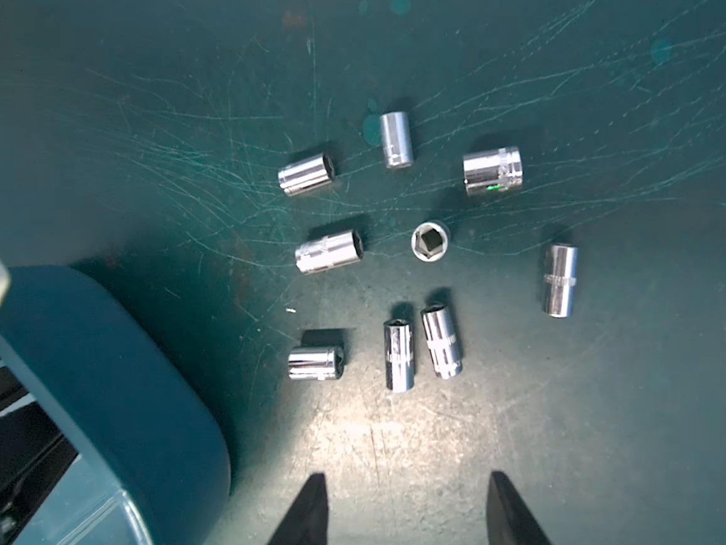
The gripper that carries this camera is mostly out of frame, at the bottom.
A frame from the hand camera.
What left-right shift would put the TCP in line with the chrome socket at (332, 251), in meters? left 0.031
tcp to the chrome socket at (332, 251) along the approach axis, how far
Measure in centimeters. 9.6
